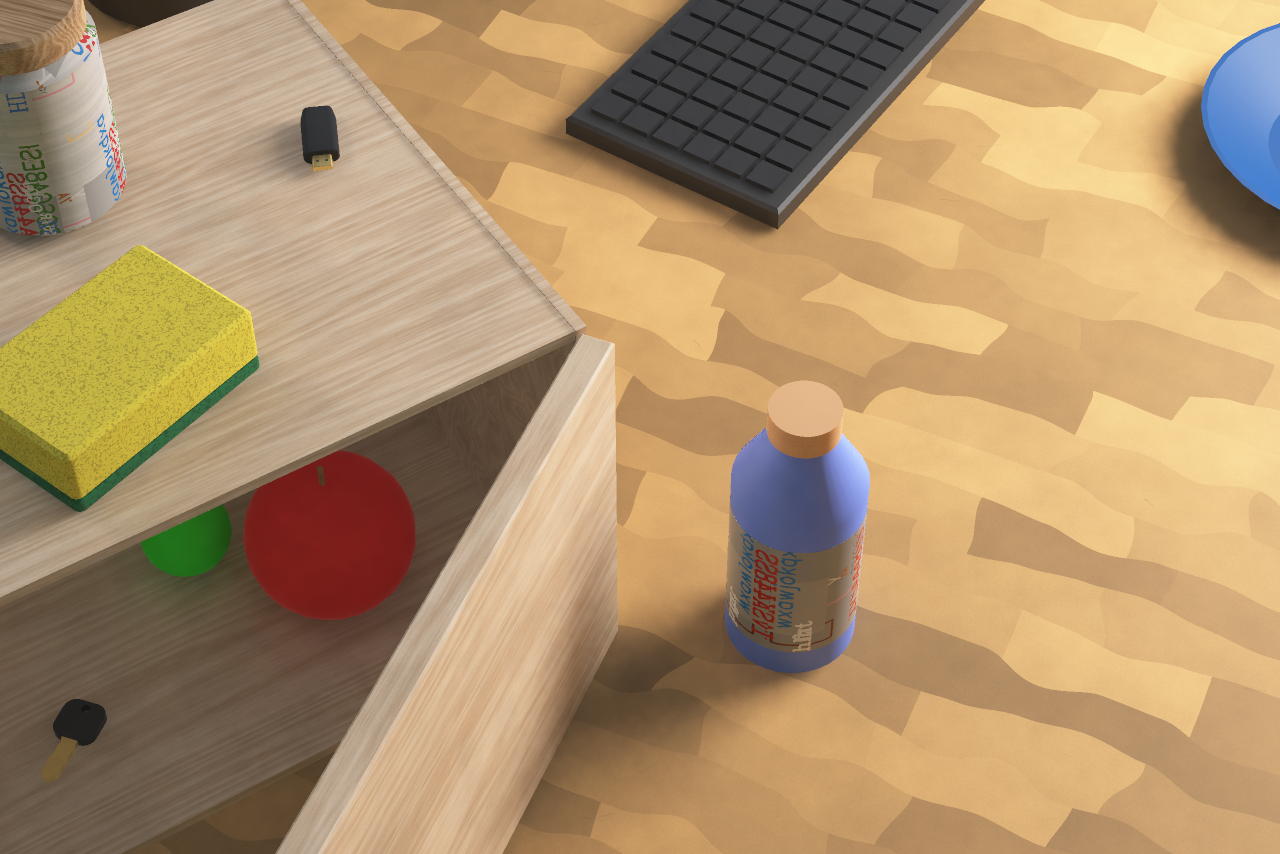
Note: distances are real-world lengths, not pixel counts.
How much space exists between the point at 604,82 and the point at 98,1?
0.29m

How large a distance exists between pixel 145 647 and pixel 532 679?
19.8 centimetres

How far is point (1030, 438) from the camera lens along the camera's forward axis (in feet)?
3.75

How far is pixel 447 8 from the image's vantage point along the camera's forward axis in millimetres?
1353

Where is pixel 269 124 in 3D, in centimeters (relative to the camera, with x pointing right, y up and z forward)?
(-15.3, 12.5, 101.2)

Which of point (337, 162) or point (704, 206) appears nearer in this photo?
point (337, 162)

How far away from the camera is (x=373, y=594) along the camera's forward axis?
1.04 meters

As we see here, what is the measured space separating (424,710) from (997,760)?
0.29m

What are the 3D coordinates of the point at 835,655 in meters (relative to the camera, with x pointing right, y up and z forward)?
(0.084, -0.099, 1.057)

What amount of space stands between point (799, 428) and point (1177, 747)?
22.2 cm

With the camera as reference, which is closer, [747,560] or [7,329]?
[7,329]

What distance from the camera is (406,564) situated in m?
1.05

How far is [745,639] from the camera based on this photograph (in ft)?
3.45

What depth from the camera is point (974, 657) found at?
3.477 ft

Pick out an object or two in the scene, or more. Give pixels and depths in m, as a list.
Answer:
- sponge (117, 375): 0.877 m
- bottle (796, 534): 0.984 m

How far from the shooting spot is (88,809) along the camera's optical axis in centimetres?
100.3

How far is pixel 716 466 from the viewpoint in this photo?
3.714 feet
